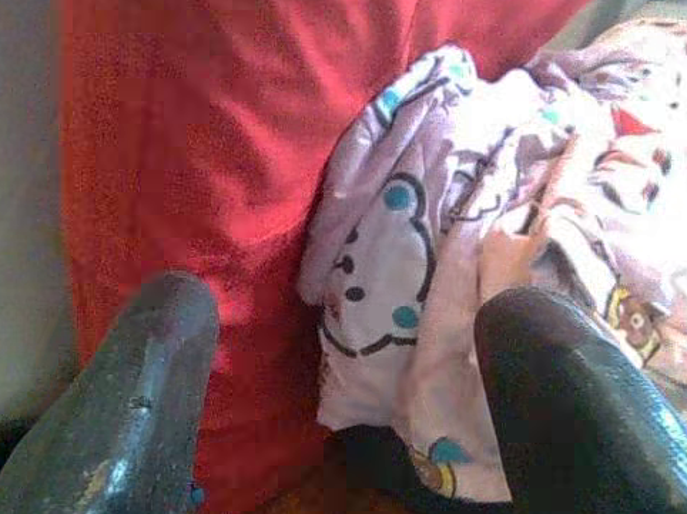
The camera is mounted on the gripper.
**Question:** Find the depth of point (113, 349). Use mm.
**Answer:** ~71 mm.

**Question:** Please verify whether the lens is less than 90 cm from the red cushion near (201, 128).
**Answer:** Yes.

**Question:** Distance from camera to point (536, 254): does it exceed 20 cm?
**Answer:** Yes.

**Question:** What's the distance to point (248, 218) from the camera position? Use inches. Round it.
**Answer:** ~19 in.

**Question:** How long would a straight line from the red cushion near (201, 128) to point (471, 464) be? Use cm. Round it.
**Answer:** ~42 cm.

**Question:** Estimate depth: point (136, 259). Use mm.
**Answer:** ~421 mm.

